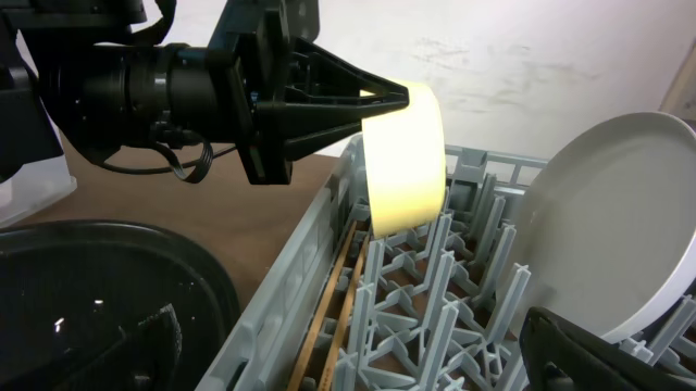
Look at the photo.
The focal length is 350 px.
**Question:** Let me know the depth of the surface at (83, 89). Answer in cm.
**Answer:** 18.8 cm

**Question:** Compare the depth of the surface at (49, 126) and the surface at (639, 143). Which is farther?
**Answer:** The surface at (639, 143)

**Question:** Estimate the camera's range to the surface at (331, 340). Answer in cm.
**Answer:** 27.7 cm

**Question:** How far back from the lens is the surface at (218, 222) (cm)?
**Answer:** 43.9 cm

